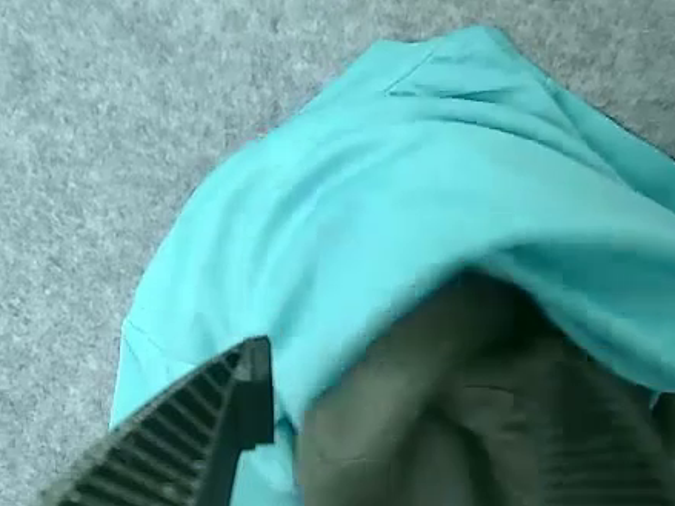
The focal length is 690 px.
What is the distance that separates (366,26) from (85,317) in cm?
18.5

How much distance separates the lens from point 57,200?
1.083ft

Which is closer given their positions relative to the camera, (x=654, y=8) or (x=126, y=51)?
(x=654, y=8)

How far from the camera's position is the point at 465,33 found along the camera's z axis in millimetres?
294

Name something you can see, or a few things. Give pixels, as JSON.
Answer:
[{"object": "teal shirt", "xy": [440, 209]}, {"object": "dark shirt", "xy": [471, 460]}]

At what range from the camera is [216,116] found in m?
0.32

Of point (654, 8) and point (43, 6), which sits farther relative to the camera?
point (43, 6)

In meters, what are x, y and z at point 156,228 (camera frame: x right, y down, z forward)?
(-0.084, -0.011, 0.318)

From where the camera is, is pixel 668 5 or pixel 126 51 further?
pixel 126 51

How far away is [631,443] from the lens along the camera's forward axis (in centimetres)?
10.0

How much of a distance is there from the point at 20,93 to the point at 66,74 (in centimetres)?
2.6

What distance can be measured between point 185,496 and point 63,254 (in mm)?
261

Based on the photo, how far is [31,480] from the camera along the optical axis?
318mm

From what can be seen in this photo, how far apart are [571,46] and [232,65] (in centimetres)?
14.8

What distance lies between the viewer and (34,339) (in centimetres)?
32.5

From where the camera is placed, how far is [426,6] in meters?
0.30

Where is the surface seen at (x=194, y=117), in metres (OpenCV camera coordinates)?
(-0.067, -0.063, 0.321)

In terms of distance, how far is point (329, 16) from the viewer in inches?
12.31
